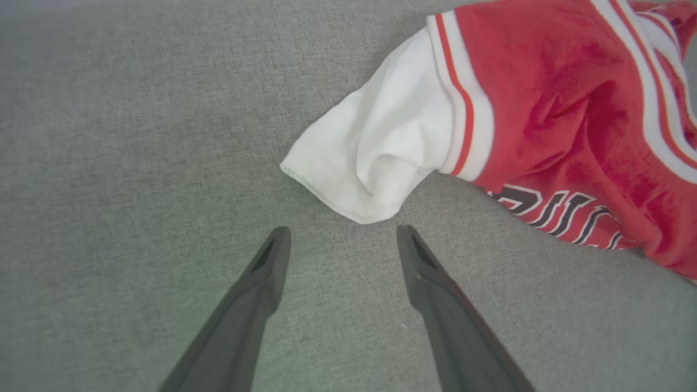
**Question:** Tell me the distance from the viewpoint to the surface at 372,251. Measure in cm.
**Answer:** 16.7cm.

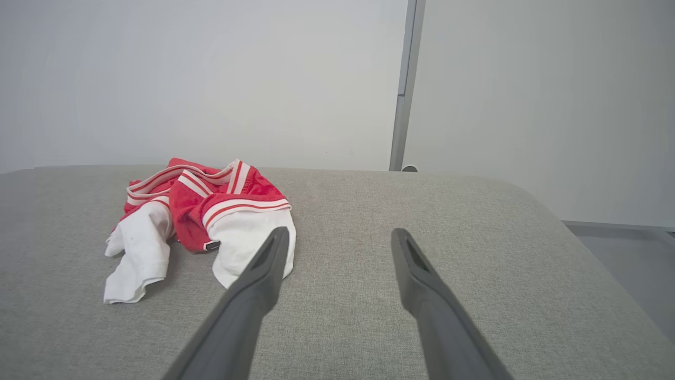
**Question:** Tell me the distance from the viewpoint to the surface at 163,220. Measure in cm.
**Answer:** 26.2cm.

